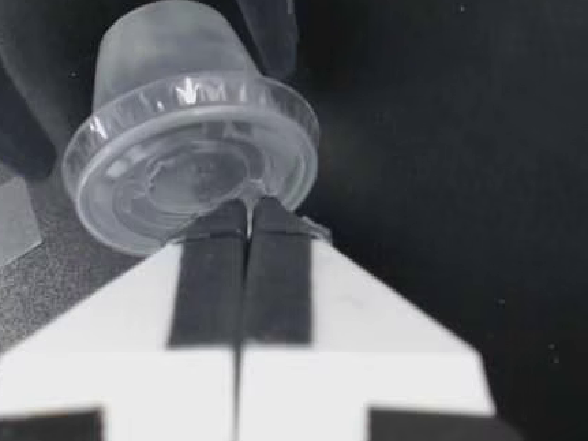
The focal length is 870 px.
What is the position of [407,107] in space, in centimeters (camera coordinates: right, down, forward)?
(2.1, -2.1, 16.6)

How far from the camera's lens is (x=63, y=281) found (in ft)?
0.61

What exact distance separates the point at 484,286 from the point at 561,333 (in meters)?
0.01

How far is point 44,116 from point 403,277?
8.7 cm

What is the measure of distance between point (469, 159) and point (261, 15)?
0.05 meters

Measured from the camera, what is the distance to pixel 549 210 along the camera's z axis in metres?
0.16

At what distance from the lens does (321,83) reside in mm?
173

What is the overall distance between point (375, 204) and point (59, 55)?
79 millimetres

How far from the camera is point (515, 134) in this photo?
0.520ft

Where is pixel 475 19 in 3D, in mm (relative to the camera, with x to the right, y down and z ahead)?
(33, -37, 162)

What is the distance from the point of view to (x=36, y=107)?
0.19 m

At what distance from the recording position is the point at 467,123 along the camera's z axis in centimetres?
16.1

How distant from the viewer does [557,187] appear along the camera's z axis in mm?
156

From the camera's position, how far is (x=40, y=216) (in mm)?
188

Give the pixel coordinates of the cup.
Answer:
(182, 126)
